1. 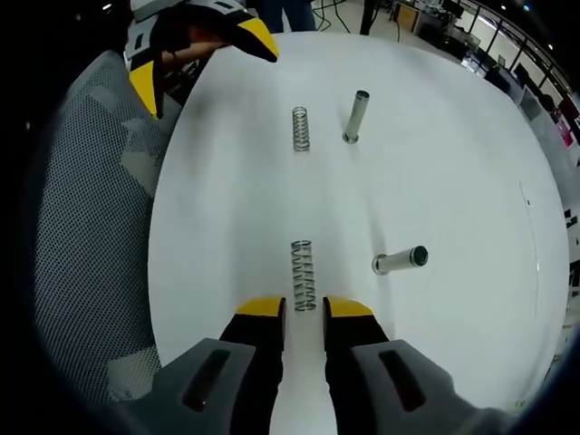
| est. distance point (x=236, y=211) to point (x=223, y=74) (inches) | 10 |
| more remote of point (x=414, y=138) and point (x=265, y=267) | point (x=414, y=138) |
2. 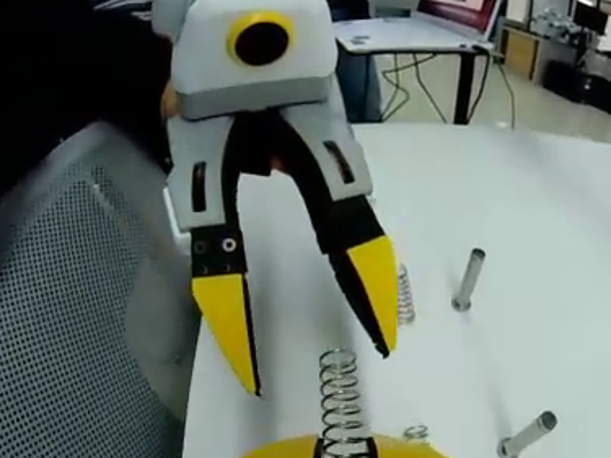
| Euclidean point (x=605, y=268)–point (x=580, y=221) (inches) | 3 |
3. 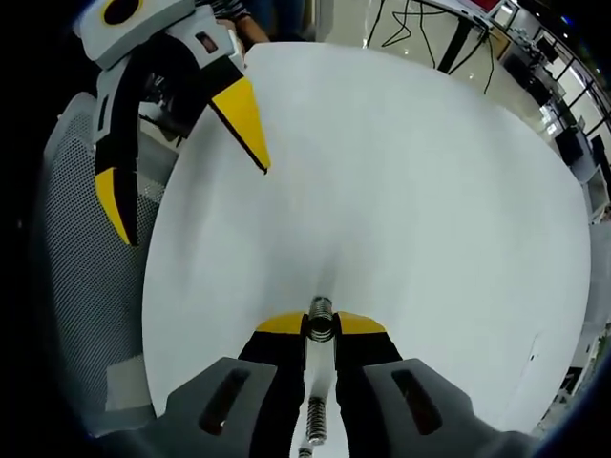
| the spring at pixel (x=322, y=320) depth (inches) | 4 |
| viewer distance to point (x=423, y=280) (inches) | 6 |
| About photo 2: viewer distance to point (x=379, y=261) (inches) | 6 |
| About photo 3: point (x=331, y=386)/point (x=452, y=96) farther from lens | point (x=452, y=96) |
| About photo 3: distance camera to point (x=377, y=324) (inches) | 3 |
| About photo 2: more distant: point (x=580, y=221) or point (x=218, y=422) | point (x=580, y=221) |
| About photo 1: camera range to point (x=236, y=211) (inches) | 6 |
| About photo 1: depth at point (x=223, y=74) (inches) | 10 |
